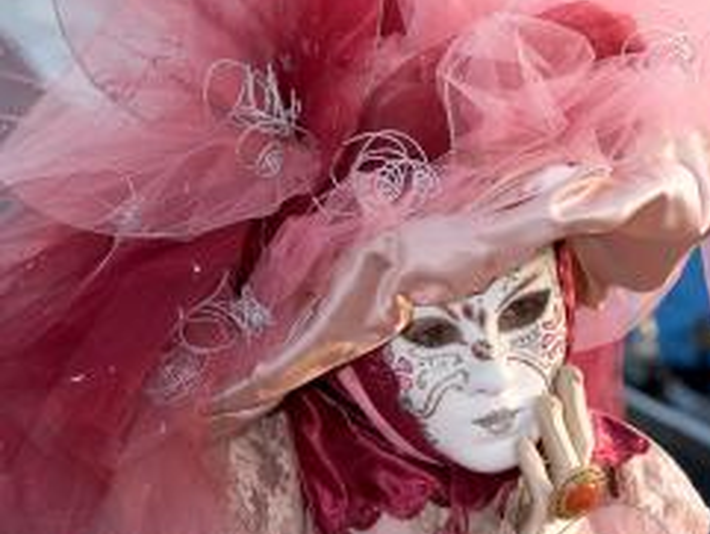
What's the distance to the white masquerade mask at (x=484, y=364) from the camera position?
Approx. 2.95 m.
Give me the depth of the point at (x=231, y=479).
Approx. 2.96 m.
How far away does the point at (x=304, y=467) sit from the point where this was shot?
Approx. 3.03 m.
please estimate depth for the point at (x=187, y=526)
Approx. 2.91 m.
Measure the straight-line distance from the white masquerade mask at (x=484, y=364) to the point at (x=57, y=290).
Approx. 0.36 m.
